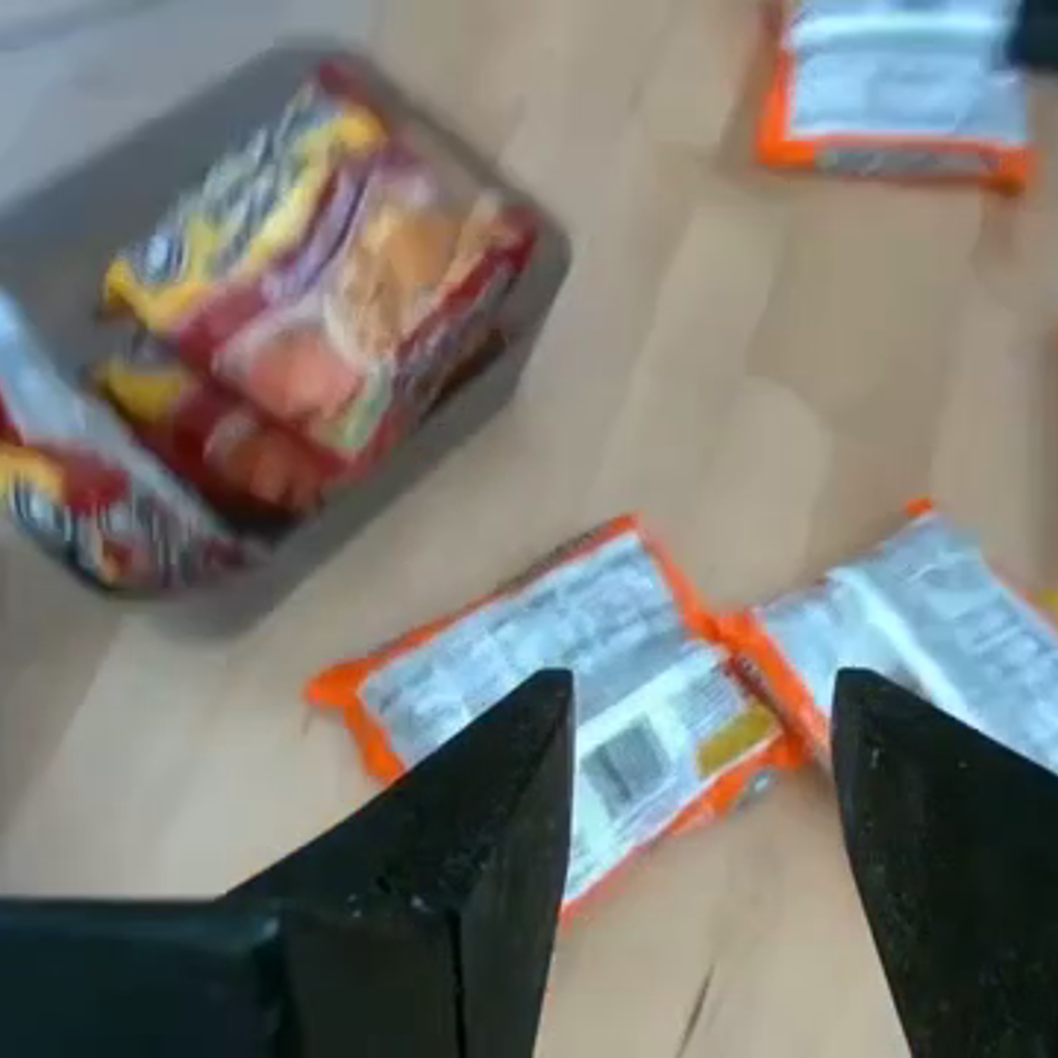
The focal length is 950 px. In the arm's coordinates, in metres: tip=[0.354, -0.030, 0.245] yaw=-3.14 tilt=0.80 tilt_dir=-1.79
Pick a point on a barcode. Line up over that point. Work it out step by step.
Barcode: at (624, 765)
Where the gripper would land: (483, 885)
Error right in the picture ≈ 0.043 m
Error up in the picture ≈ 0.037 m
Picture right, in the arm's axes = (cos(yaw), sin(yaw)) = (cos(-3.14), sin(-3.14)) = (-1.000, -0.002)
Picture up, in the arm's axes = (-sin(yaw), cos(yaw)) = (0.002, -1.000)
Move = error right × picture right + error up × picture up = 0.043 × (-1.000, -0.002) + 0.037 × (0.002, -1.000) = (-0.043, -0.037) m
New position = tip + move = (0.354, -0.030) + (-0.043, -0.037) = (0.311, -0.067) m
Length of the move = √((-0.043)² + (-0.037)²) = 0.057 m
Lined up already (within 0.02 m)? 0.057 ≥ 0.02, so no
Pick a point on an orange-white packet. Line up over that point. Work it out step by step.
Orange-white packet: at (912, 615)
Where the gripper would land: (483, 885)
Error right in the picture ≈ 0.157 m
Error up in the picture ≈ 0.099 m
Picture right, in the arm's axes = (cos(yaw), sin(yaw)) = (cos(-3.14), sin(-3.14)) = (-1.000, -0.002)
Picture up, in the arm's axes = (-sin(yaw), cos(yaw)) = (0.002, -1.000)
Move = error right × picture right + error up × picture up = 0.157 × (-1.000, -0.002) + 0.099 × (0.002, -1.000) = (-0.157, -0.099) m
New position = tip + move = (0.354, -0.030) + (-0.157, -0.099) = (0.197, -0.129) m
Length of the move = √((-0.157)² + (-0.099)²) = 0.186 m
Lined up already (within 0.02 m)? 0.186 ≥ 0.02, so no
